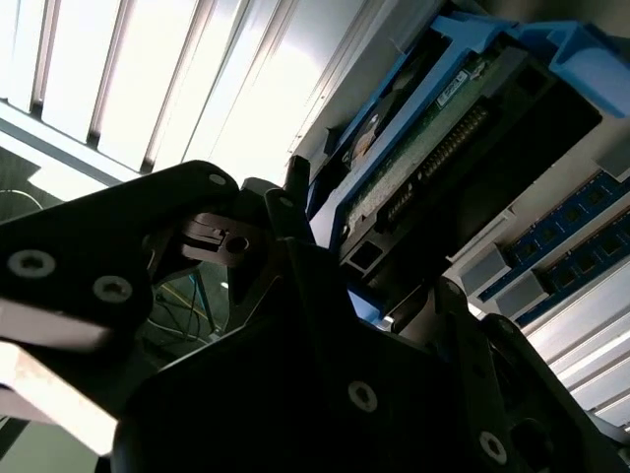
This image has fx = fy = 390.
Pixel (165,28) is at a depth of 0.224 meters.
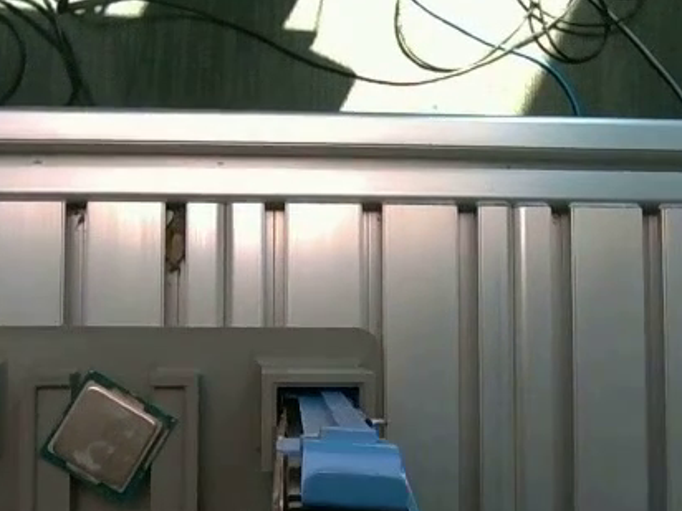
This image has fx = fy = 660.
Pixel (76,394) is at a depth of 0.232 meters.
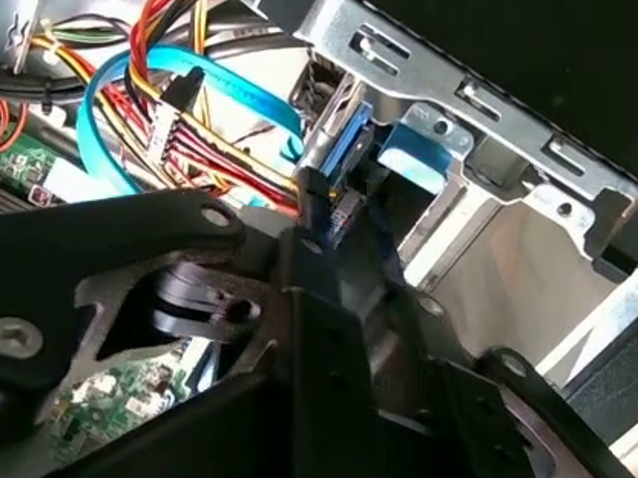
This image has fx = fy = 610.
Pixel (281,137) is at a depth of 0.296 meters.
